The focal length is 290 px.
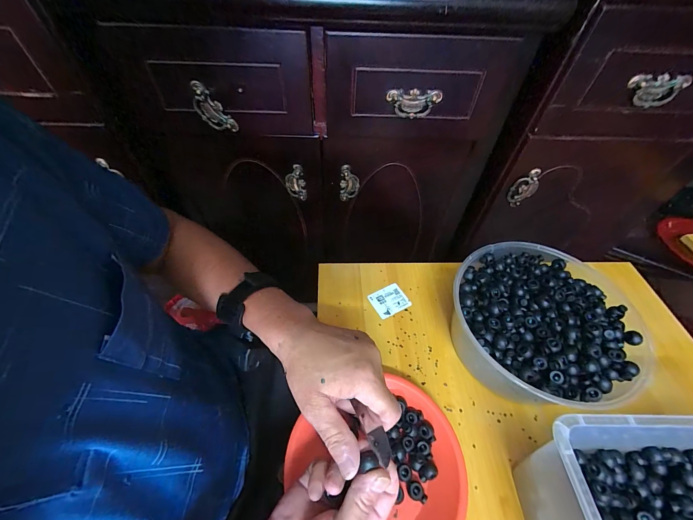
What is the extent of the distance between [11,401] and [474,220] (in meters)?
0.701

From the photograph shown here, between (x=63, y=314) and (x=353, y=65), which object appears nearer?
(x=63, y=314)

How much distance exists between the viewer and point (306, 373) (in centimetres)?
26.4

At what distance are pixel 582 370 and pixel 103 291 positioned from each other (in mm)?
477

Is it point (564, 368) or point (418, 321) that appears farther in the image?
point (418, 321)

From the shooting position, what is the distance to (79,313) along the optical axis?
0.654ft

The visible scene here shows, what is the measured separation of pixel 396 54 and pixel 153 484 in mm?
565

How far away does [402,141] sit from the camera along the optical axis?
1.776 feet

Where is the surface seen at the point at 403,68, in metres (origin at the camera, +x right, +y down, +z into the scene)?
(0.087, -0.289, 0.441)

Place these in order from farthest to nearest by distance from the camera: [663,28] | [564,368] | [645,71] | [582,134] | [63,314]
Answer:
[582,134] → [645,71] → [663,28] → [564,368] → [63,314]

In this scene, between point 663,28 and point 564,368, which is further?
point 663,28

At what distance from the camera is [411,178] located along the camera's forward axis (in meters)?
0.608

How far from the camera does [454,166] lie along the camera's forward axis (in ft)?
1.921

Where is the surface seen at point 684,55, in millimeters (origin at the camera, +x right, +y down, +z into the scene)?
(452, -272, 389)

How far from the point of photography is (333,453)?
0.240 meters

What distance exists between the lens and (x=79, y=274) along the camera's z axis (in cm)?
20.8

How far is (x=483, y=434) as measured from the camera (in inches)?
14.51

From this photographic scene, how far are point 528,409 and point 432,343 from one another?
0.466 ft

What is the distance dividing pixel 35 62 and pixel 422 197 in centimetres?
67.0

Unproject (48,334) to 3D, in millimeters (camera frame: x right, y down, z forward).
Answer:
(-182, 46, 179)

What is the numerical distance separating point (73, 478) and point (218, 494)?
0.565 feet

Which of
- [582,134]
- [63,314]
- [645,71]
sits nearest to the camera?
[63,314]

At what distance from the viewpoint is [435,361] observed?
423mm
